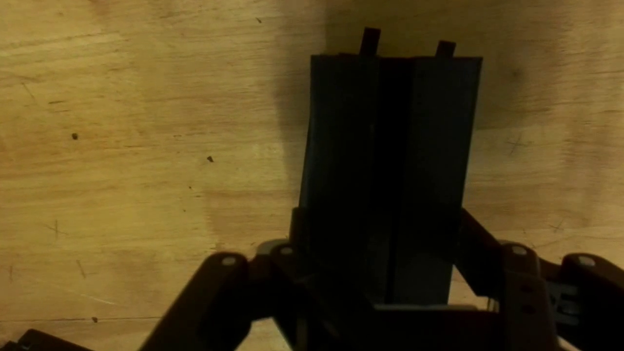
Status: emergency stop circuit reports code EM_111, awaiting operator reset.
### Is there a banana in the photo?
No, there isn't.

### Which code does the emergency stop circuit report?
The emergency stop circuit reports code EM_111.

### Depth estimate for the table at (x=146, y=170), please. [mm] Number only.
251

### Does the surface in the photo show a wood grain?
Yes, it does.

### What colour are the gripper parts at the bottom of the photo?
Black

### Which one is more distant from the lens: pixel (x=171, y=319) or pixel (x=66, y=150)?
pixel (x=66, y=150)

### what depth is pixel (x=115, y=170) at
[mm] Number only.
252

